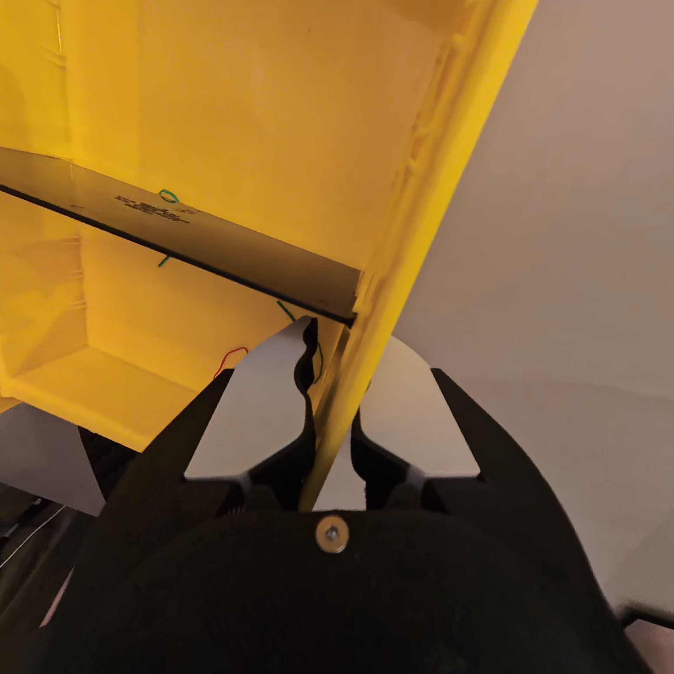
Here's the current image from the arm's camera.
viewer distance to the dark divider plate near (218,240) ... 0.123 m
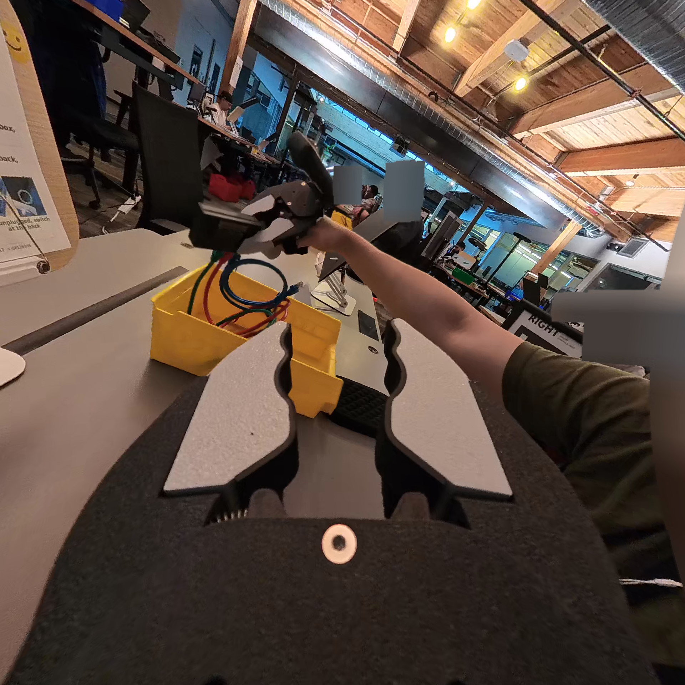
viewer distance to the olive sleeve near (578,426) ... 0.352 m
